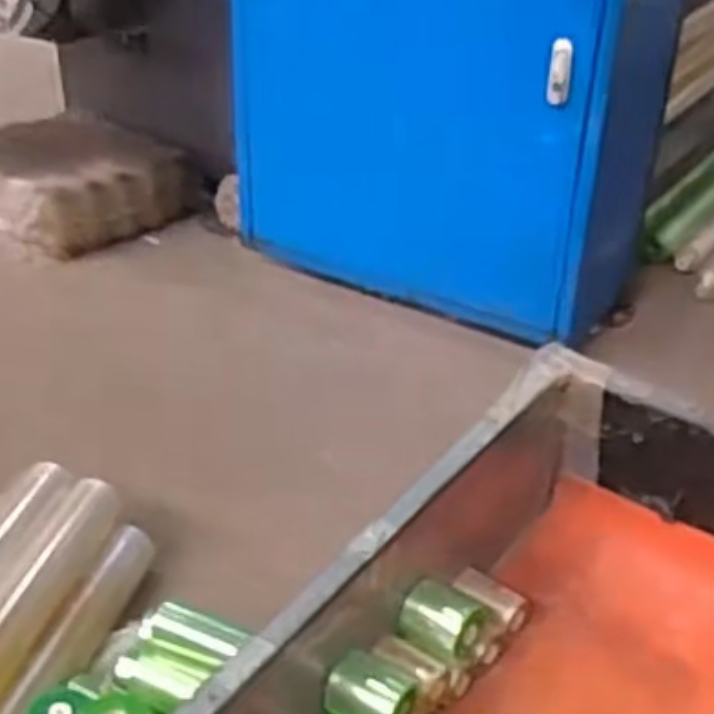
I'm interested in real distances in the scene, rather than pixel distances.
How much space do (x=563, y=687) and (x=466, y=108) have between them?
964 millimetres

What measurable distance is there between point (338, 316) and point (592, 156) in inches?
24.56

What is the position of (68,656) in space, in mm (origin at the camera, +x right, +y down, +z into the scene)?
(-318, 331, 1187)

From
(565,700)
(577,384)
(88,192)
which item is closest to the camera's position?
(565,700)

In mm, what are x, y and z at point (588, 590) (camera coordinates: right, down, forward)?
(264, 267, 1226)

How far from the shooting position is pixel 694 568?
46.48 inches

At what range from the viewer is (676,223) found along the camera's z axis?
2.226 meters

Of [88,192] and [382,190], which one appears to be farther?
[88,192]

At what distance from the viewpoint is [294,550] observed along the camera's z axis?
1460 mm

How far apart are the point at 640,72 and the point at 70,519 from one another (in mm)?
1081

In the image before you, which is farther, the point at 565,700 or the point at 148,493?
the point at 148,493

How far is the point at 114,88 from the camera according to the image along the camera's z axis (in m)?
2.404

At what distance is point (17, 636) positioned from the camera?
45.02 inches

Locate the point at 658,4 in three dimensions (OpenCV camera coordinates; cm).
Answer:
(44.3, -51.1, 167.5)

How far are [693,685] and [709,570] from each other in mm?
146

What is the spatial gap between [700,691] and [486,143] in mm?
951

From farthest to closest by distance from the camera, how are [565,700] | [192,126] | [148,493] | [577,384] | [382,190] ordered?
1. [192,126]
2. [382,190]
3. [148,493]
4. [577,384]
5. [565,700]

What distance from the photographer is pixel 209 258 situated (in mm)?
2203

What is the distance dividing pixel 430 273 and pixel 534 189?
26.1cm

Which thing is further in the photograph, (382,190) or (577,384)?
(382,190)

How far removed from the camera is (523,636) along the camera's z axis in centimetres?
115.4

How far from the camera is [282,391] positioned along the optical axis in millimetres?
1885

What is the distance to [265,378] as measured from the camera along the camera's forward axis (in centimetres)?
191.6
